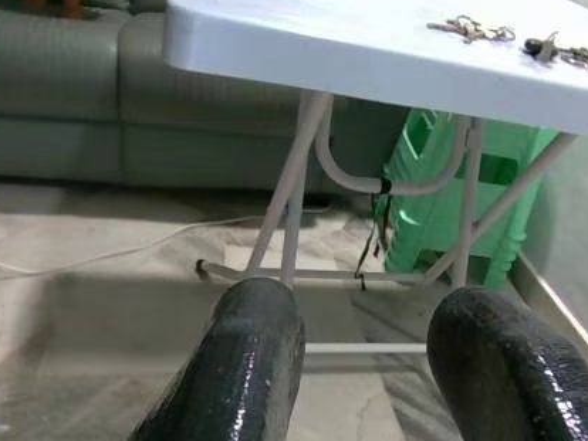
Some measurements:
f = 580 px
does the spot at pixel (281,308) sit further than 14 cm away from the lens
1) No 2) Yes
1) No

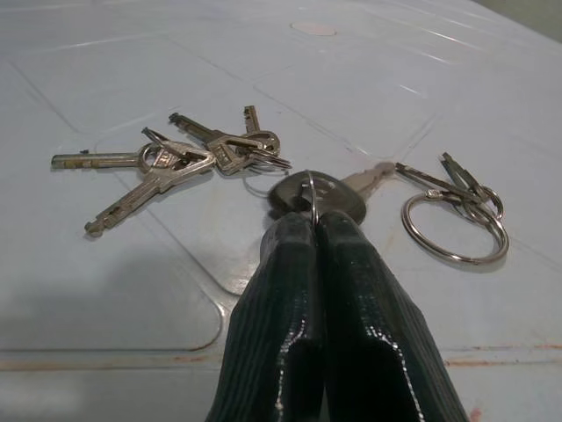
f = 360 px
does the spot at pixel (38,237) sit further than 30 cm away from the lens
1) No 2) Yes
1) No

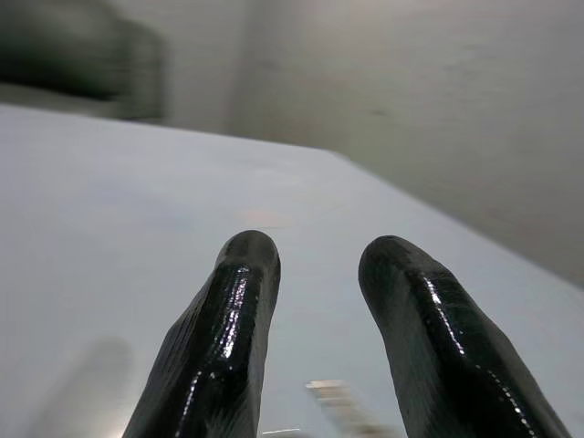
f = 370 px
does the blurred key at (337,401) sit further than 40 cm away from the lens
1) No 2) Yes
1) No

